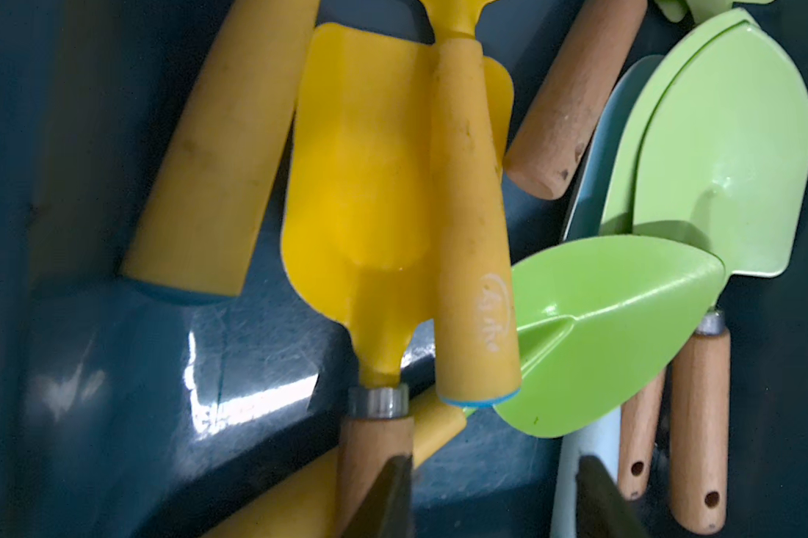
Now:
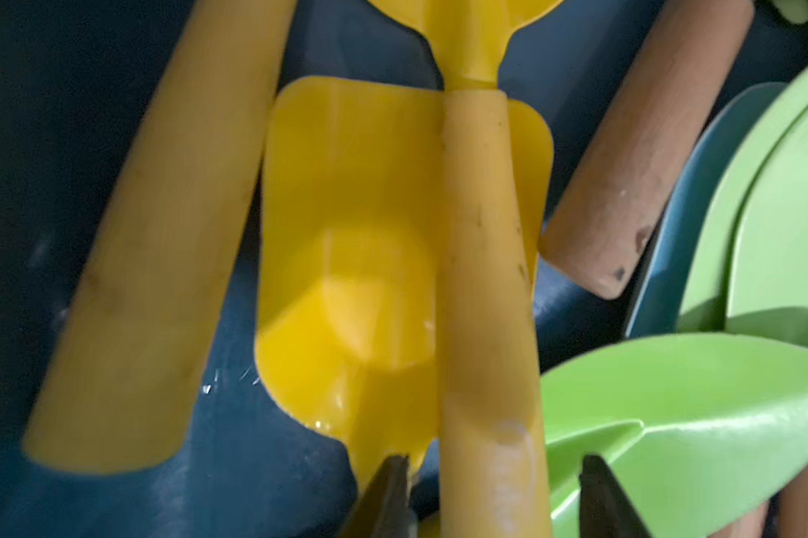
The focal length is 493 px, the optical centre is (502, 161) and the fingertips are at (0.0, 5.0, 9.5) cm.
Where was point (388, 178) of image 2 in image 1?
[391, 110]
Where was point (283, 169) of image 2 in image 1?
[311, 92]
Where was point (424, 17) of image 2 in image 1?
out of view
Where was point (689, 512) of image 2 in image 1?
[608, 383]
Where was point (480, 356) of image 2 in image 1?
[471, 225]
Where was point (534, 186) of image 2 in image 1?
[500, 119]
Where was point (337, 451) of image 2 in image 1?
[340, 333]
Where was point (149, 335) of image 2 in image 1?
[232, 189]
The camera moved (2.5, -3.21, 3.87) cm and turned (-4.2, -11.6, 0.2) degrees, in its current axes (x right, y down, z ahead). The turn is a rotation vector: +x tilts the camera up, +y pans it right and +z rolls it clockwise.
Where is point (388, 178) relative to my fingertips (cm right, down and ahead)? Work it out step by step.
Same point in image 1: (391, 110)
Lens distortion: small
Without the rotation = (391, 110) rotated by (4.2, 11.6, -0.2) degrees = (492, 75)
Shift in x = 492 - 388 = 104 px
Pixels from centre = 492 - 502 = -10 px
Depth = (focal length · move right - pixels from centre · move ahead) / shift = (493 · 2.5 - (-10) · 3.87) / 104 = (1232.5 - (-38.7)) / 104 = 1271.2 / 104 = 12.2 cm
Right of the camera = (x - centre x) · depth / focal length = (388 - 502) · 12.2 / 493 = -2.8 cm
Down from the camera = (y - centre y) · depth / focal length = (178 - 161) · 12.2 / 493 = 0.4 cm
From the fingertips = (right, down, depth) - fingertips = (-2.8, 0.4, 12.2) - (0.0, 5.0, 9.5) = (-2.8, -4.6, 2.7) cm
Is that point where the fingertips would close? no
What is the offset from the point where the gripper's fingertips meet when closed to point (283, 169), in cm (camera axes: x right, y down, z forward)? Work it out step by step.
Same point in image 1: (311, 92)
Lens distortion: small
Without the rotation = (311, 92) rotated by (4.2, 11.6, -0.2) degrees = (417, 60)
Shift in x = 417 - 283 = 134 px
Pixels from centre = 417 - 502 = -85 px
Depth = (focal length · move right - pixels from centre · move ahead) / shift = (493 · 2.5 - (-85) · 3.87) / 134 = (1232.5 - (-328.95)) / 134 = 1561.45 / 134 = 11.7 cm
Right of the camera = (x - centre x) · depth / focal length = (283 - 502) · 11.7 / 493 = -5.2 cm
Down from the camera = (y - centre y) · depth / focal length = (169 - 161) · 11.7 / 493 = 0.2 cm
From the fingertips = (right, down, depth) - fingertips = (-5.2, 0.2, 11.7) - (0.0, 5.0, 9.5) = (-5.2, -4.8, 2.2) cm
Is that point where the fingertips would close? no
